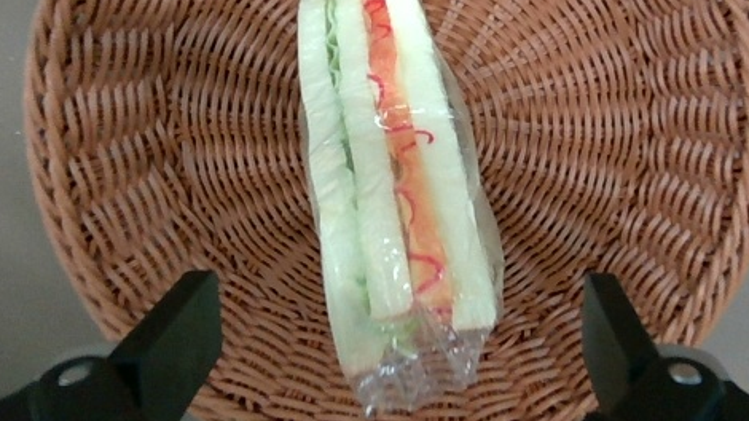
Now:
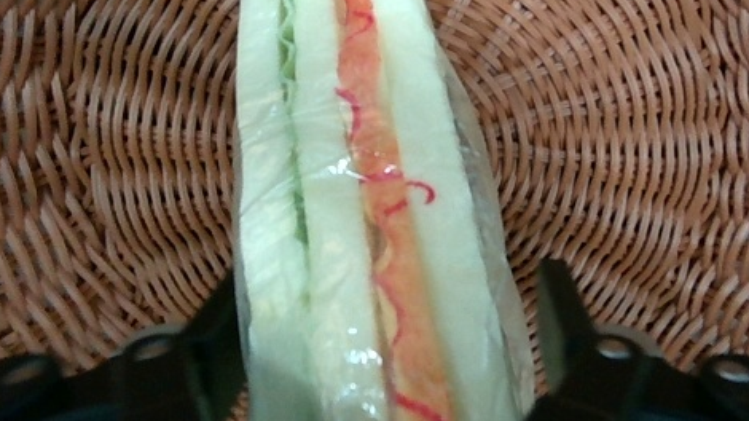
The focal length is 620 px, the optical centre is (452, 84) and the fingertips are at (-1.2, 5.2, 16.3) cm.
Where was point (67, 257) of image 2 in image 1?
[167, 209]
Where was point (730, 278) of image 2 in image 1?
[656, 215]
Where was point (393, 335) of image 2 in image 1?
[409, 220]
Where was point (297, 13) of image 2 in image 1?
[338, 26]
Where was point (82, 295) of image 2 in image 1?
[178, 237]
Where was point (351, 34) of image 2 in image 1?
[376, 39]
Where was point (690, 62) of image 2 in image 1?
[621, 56]
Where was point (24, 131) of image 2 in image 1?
[139, 116]
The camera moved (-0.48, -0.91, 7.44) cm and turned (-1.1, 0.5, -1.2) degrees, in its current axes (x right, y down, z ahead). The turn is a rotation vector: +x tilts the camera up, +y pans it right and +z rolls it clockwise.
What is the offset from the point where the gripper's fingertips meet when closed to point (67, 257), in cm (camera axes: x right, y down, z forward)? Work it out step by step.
Match in image 1: (167, 209)
Lens distortion: small
Corrected for the turn = (167, 209) rotated by (1.1, -0.5, 1.2) degrees = (159, 191)
Disparity in x = 159 - 67 = 92 px
Pixels from centre = 159 - 452 = -293 px
Depth = (focal length * move right - pixels from centre * move ahead) / disparity = (620 * (-0.48) - (-293) * 7.44) / 92 = (-297.6 - (-2179.92)) / 92 = 1882.32 / 92 = 20.5 cm
Right of the camera = (x - centre x) * depth / focal length = (67 - 452) * 20.5 / 620 = -12.7 cm
Down from the camera = (y - centre y) * depth / focal length = (257 - 84) * 20.5 / 620 = 5.7 cm
From the fingertips = (right, down, depth) - fingertips = (-12.7, 5.7, 20.5) - (-1.2, 5.2, 16.3) = (-11.5, 0.5, 4.2) cm
Between the fingers? no
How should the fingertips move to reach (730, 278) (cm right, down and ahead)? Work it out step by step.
Match in image 1: (656, 215)
Lens distortion: small
Corrected for the turn = (656, 215) rotated by (1.1, -0.5, 1.2) degrees = (647, 206)
Disparity in x = 647 - 730 = -83 px
Pixels from centre = 647 - 452 = 195 px
Depth = (focal length * move right - pixels from centre * move ahead) / disparity = (620 * (-0.48) - 195 * 7.44) / (-83) = (-297.6 - 1450.8) / (-83) = -1748.4 / (-83) = 21.1 cm
Right of the camera = (x - centre x) * depth / focal length = (730 - 452) * 21.1 / 620 = 9.5 cm
Down from the camera = (y - centre y) * depth / focal length = (278 - 84) * 21.1 / 620 = 6.6 cm
From the fingertips = (right, down, depth) - fingertips = (9.5, 6.6, 21.1) - (-1.2, 5.2, 16.3) = (10.7, 1.4, 4.8) cm
Between the fingers? no
